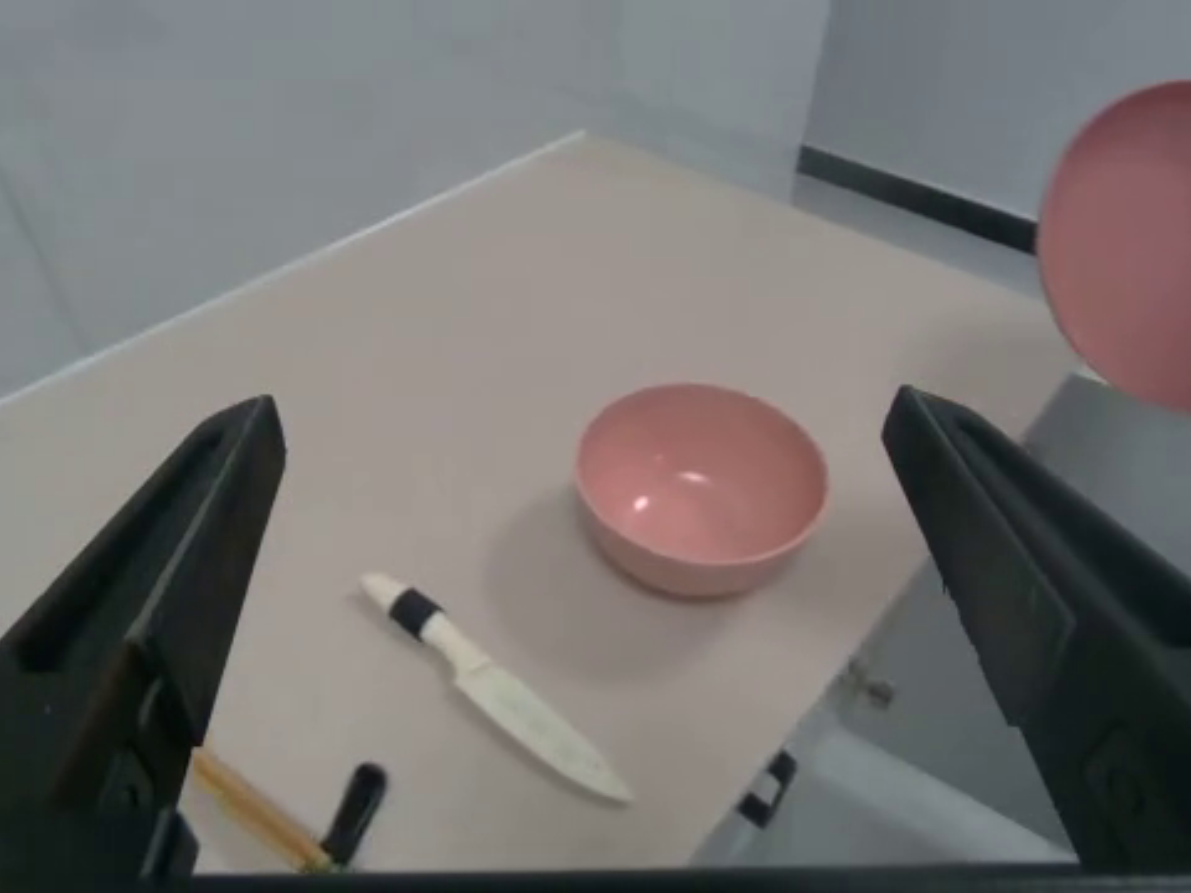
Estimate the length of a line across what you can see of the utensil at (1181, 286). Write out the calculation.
Physical span: about 17.8 cm
Endpoints: (1181, 83), (1181, 408)
Apparent span = 408 - 83 = 325 px
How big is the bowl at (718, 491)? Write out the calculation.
Physical span: about 14.6 cm
Endpoints: (579, 491), (825, 491)
Apparent span = 825 - 579 = 246 px
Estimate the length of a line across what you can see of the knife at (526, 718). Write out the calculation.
Physical span: about 20.0 cm
Endpoints: (367, 575), (620, 802)
Apparent span = sqrt((620 - 367)^2 + (802 - 575)^2) = 340 px
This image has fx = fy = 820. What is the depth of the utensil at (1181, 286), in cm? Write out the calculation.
Depth = focal length * physical span / apparent span = 820 * 17.8 / 325 = 44.9 cm
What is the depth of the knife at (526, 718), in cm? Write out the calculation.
Depth = focal length * physical span / apparent span = 820 * 20.0 / 340 = 48.2 cm
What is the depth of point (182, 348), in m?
0.73
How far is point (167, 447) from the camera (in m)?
0.63
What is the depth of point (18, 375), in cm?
65.9
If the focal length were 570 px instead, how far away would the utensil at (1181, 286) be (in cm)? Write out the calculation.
Depth = focal length * physical span / apparent span = 570 * 17.8 / 325 = 31.2 cm
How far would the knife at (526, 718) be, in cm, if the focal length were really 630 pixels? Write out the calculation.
Depth = focal length * physical span / apparent span = 630 * 20.0 / 340 = 37.1 cm
